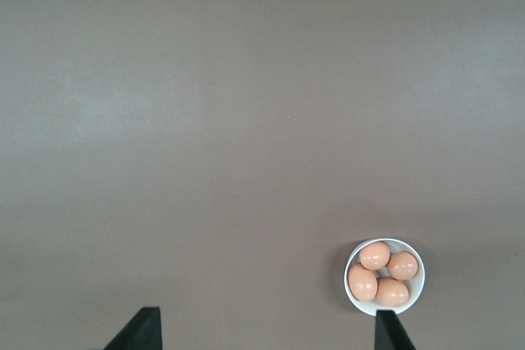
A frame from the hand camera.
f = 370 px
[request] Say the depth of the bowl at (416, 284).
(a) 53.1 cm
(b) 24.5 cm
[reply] (a)
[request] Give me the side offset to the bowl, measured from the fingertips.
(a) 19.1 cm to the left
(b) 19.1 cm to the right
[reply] (b)
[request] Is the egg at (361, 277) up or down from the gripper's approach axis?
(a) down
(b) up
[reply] (a)
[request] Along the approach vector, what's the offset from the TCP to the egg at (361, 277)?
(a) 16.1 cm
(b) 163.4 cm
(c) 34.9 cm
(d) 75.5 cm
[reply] (c)
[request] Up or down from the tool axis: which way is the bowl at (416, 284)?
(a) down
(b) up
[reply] (a)
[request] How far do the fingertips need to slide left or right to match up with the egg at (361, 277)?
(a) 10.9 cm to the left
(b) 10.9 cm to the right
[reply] (b)
